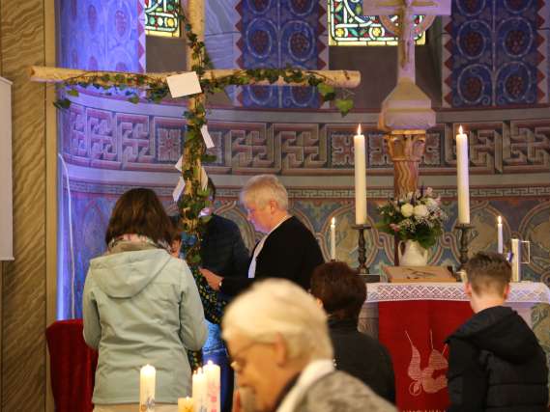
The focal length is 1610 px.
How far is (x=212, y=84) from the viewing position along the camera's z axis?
836cm

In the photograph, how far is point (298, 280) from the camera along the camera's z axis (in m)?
7.13

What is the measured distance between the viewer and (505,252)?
994 cm

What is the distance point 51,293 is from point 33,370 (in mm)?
406

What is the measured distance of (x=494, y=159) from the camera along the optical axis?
13.9 m

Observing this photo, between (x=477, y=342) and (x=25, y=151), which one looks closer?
(x=477, y=342)

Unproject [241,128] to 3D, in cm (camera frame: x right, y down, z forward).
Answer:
(-29, -66, 1379)

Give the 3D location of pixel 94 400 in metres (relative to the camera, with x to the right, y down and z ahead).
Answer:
(-0.66, 0.71, 5.88)

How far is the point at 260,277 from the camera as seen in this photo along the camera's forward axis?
7135mm

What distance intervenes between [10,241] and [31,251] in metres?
0.29

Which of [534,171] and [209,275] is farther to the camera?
[534,171]

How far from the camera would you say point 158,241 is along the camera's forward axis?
5838 millimetres

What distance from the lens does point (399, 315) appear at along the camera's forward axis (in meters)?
8.39

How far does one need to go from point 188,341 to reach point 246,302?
308cm

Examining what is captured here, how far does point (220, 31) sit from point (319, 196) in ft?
5.55

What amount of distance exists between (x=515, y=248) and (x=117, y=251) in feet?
11.1

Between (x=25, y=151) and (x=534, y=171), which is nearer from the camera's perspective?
(x=25, y=151)

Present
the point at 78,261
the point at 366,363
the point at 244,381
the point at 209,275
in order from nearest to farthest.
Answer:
the point at 244,381 < the point at 366,363 < the point at 209,275 < the point at 78,261

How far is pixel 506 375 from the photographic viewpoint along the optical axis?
5.63m

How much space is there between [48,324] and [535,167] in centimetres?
638

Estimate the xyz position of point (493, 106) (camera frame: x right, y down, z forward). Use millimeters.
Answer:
(1893, -863, 13976)

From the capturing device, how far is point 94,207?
12106 millimetres

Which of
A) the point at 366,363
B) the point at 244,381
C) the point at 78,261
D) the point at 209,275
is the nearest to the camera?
the point at 244,381
